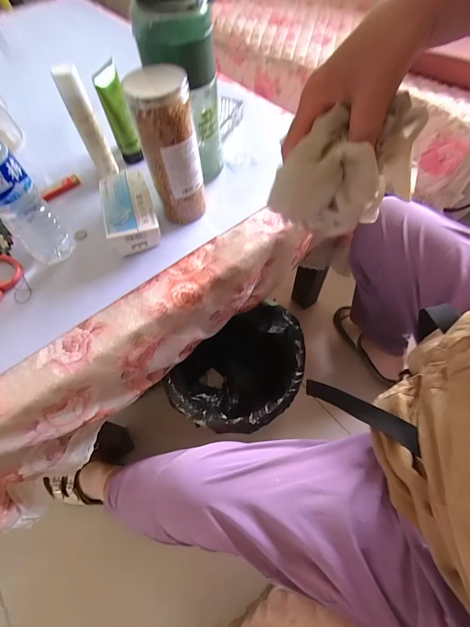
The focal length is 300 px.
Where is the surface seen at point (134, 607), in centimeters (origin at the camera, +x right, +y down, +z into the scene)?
(-23.5, 68.9, 69.3)

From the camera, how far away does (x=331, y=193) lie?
0.772 feet

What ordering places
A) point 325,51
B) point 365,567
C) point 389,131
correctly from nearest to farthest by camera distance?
point 389,131 < point 365,567 < point 325,51

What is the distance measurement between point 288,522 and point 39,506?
0.838 meters

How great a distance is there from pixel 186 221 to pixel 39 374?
0.960ft

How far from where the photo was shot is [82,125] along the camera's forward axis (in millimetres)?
446

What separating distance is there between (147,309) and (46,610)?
0.775 m

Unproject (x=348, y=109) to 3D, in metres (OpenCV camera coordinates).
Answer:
(0.088, -0.158, 0.229)

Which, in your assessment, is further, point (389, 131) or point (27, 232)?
point (27, 232)

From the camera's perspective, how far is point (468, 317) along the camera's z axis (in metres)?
0.283

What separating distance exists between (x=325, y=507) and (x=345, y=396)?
13.7cm

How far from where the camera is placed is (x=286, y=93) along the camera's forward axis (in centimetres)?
80.1

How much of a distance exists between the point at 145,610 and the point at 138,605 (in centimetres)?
2.0

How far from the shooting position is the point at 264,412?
50.4 centimetres

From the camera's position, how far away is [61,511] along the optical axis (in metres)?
0.819

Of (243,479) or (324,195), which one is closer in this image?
(324,195)

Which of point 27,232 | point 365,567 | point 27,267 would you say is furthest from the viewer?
point 27,267

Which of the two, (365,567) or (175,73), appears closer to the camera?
(365,567)

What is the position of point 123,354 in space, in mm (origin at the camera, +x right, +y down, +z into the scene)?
(-147, 54, 390)

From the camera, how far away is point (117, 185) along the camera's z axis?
0.437 meters

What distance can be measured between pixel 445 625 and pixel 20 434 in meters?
0.473

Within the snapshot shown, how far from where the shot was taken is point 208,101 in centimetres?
41.8

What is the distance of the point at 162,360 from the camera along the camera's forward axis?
46.0 cm
